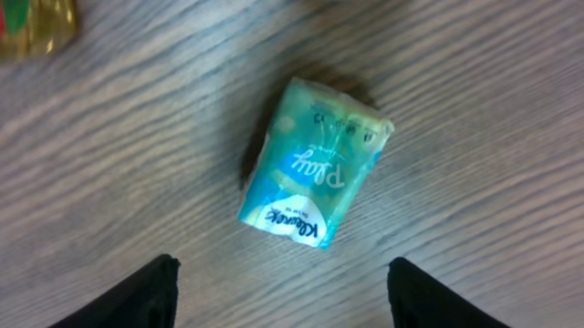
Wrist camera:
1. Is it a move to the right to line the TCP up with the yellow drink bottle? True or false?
false
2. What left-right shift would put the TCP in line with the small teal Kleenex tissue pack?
0.012 m to the right
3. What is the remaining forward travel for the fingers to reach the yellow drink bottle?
0.072 m
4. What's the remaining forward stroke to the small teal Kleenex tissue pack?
0.049 m
